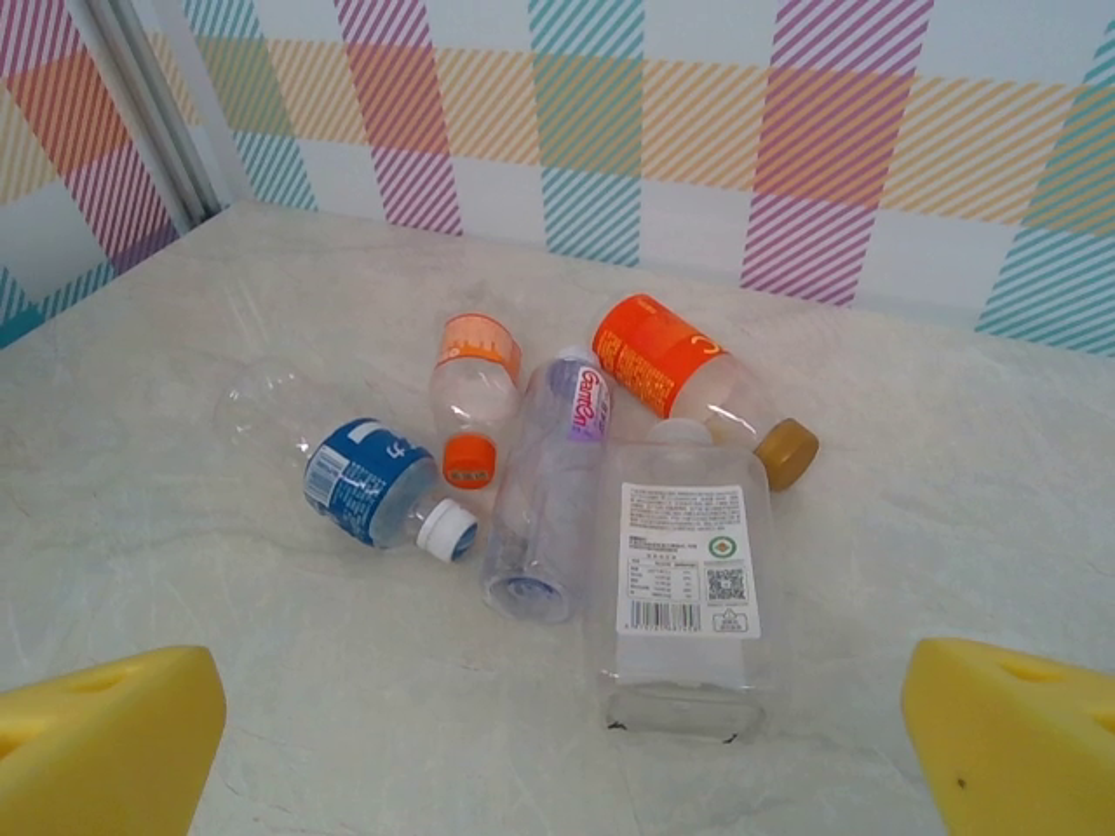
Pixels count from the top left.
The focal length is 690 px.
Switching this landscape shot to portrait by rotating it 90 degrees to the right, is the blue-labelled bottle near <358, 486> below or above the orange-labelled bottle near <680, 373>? above
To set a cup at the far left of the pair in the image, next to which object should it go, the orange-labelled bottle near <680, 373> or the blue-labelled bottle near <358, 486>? the blue-labelled bottle
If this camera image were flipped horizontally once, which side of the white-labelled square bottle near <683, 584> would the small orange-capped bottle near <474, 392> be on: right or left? right
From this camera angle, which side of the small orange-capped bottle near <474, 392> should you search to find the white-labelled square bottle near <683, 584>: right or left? right
